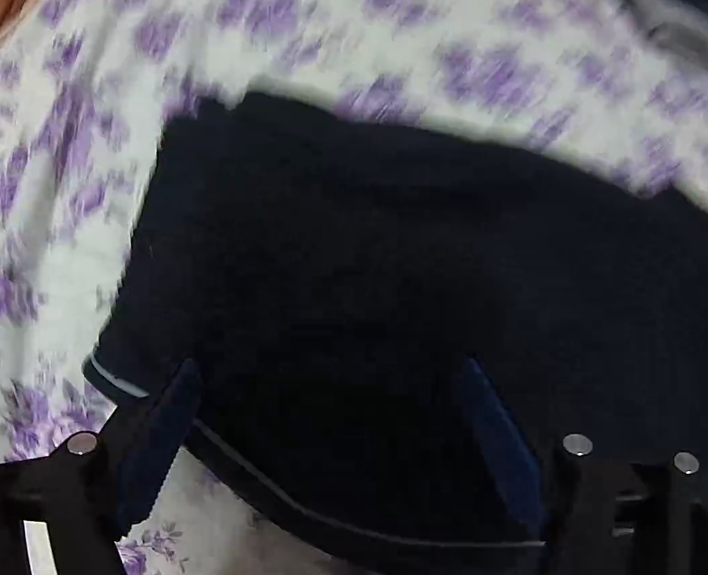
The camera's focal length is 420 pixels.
Operator: Less than 12 inches between the lens and the point at (212, 496)?
Robot: yep
Operator: Is the point at (557, 71) more than 3.7 inches from where the picture was taken?
Robot: yep
Operator: distance from camera to the point at (437, 112)? Report lengths in inches. Tell me briefly.
Robot: Roughly 8.3 inches from the viewpoint.
Operator: State how much farther from the camera the point at (578, 84) is than the point at (114, 40). Report lengths in inches. Tell me briefly.
Robot: The point at (578, 84) is 1.4 inches farther back.
Operator: Quick one: depth of the point at (584, 93)? Report lengths in inches. Tell me briefly.
Robot: About 8.9 inches from the camera.
Operator: What's the range from the camera to the point at (144, 2)? Report lengths in inches. Tell me briefly.
Robot: Close to 8.2 inches.
